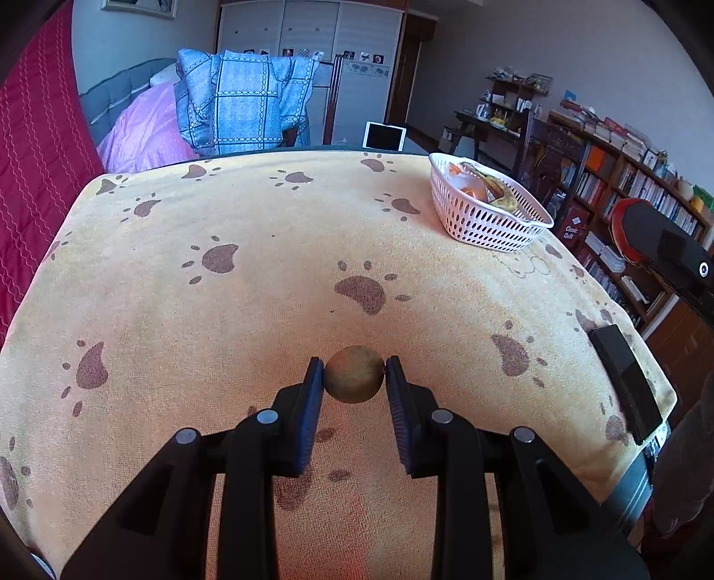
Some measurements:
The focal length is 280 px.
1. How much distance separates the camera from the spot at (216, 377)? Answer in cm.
16.6 cm
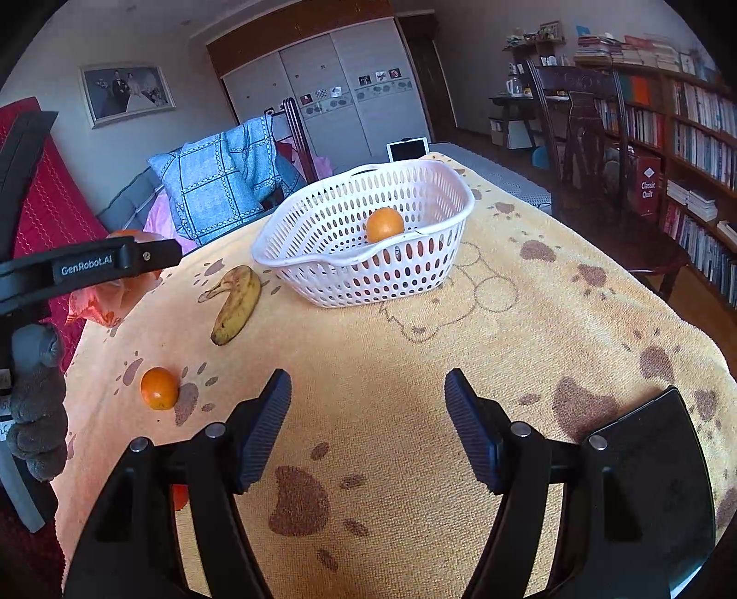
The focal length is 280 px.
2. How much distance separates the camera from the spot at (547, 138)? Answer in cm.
65.9 cm
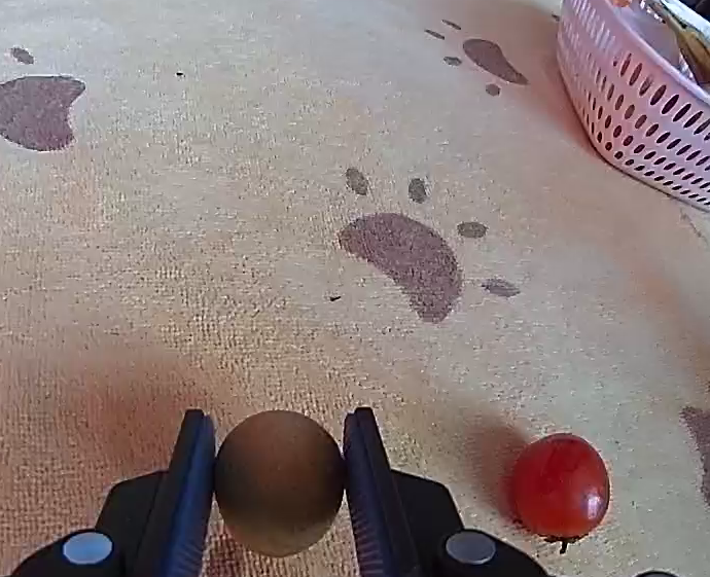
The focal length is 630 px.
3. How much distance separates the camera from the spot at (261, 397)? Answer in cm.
16.5 cm
